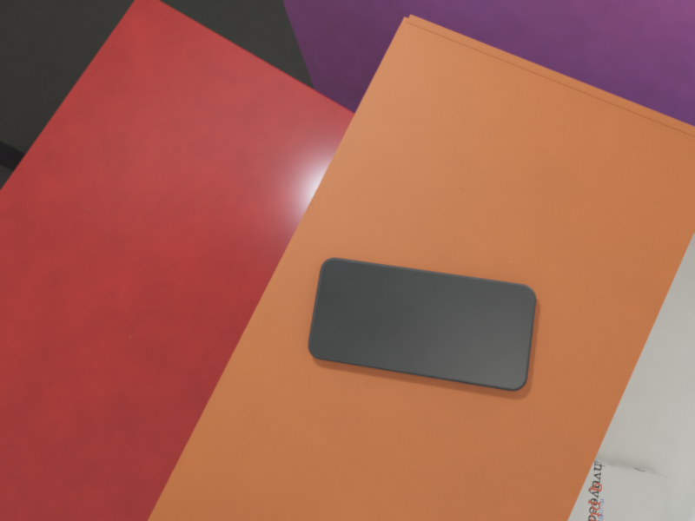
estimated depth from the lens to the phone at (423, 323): 39.9 cm
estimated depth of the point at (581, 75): 95.1 cm
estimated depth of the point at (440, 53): 43.7 cm
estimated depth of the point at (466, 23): 100.9 cm
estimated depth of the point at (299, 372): 41.1 cm
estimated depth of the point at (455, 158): 42.3 cm
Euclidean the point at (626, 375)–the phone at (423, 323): 14.1 cm
